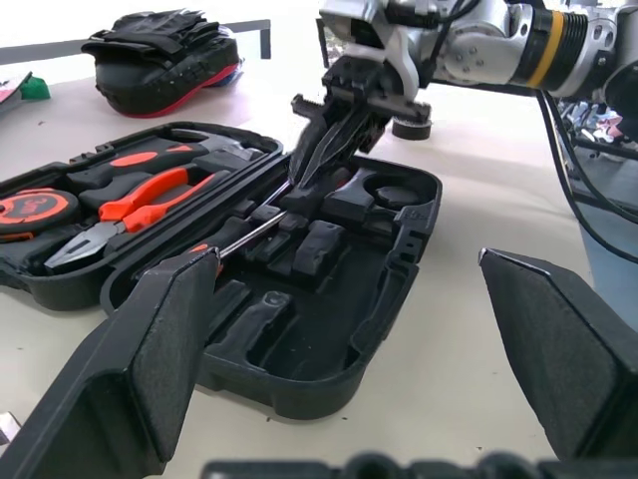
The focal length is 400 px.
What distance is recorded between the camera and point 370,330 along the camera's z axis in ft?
0.59

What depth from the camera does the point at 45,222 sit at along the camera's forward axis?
0.24 metres

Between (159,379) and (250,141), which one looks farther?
(250,141)

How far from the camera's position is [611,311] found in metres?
0.07

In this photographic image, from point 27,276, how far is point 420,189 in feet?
0.90

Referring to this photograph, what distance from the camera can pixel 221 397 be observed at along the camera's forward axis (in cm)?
17.6

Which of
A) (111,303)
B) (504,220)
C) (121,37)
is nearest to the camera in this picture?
(111,303)

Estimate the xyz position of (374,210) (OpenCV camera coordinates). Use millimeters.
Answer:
(41, -23, 294)

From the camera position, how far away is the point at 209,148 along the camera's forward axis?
0.37 metres

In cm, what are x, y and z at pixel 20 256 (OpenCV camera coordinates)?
(-16.4, 0.9, 21.3)

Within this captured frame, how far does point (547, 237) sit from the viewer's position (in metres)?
0.31

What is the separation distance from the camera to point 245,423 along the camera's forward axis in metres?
0.17

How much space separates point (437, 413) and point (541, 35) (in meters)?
0.27

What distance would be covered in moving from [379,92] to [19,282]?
0.813ft

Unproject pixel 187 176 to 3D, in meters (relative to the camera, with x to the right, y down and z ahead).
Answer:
(-0.108, -0.054, 0.323)

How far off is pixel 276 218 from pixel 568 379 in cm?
21.6

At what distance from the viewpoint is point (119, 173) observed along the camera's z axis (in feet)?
1.00

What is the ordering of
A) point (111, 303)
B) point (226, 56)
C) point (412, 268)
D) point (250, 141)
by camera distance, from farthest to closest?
point (226, 56), point (250, 141), point (412, 268), point (111, 303)

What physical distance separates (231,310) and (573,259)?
244mm

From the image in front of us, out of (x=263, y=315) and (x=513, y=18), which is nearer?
(x=263, y=315)

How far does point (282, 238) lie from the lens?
9.96 inches

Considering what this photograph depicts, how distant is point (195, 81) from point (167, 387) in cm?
57.5

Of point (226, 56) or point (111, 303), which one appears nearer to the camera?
point (111, 303)
